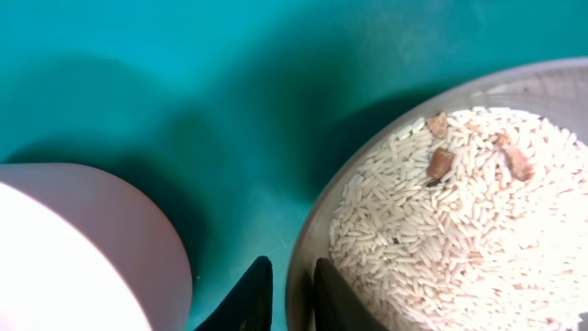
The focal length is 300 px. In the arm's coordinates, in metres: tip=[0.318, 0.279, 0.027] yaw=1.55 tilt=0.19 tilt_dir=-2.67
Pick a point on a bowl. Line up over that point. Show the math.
Bowl: at (542, 88)
Spot straight below the gripper: (292, 263)
Error right in the image ≈ 0.079 m
Error up in the image ≈ 0.058 m
Image right, in the arm's axes = (cos(yaw), sin(yaw)) = (cos(1.55), sin(1.55)) = (0.021, 1.000)
Image up, in the arm's axes = (-sin(yaw), cos(yaw)) = (-1.000, 0.021)
Move = error right × image right + error up × image up = 0.079 × (0.021, 1.000) + 0.058 × (-1.000, 0.021) = (-0.056, 0.080) m
Goal = tip + move = (0.318, 0.279) + (-0.056, 0.080) = (0.262, 0.359) m
Length of the move = √((-0.056)² + 0.080²) = 0.098 m
Lined up before moving (within 0.02 m)? 0.098 ≥ 0.02, so no
